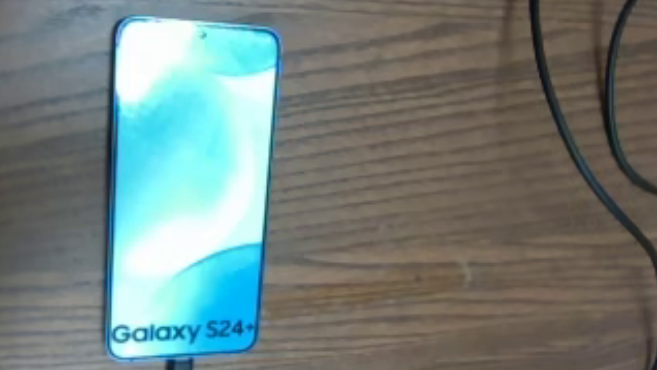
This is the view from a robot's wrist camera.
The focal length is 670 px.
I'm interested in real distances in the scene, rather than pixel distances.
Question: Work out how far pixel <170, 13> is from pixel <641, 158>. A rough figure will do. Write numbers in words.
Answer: Thirty centimetres.

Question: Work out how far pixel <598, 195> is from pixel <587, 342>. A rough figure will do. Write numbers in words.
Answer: Ten centimetres.

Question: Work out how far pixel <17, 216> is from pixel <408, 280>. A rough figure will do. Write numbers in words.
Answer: Twenty-one centimetres.

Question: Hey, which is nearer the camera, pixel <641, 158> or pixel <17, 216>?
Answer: Pixel <17, 216>.

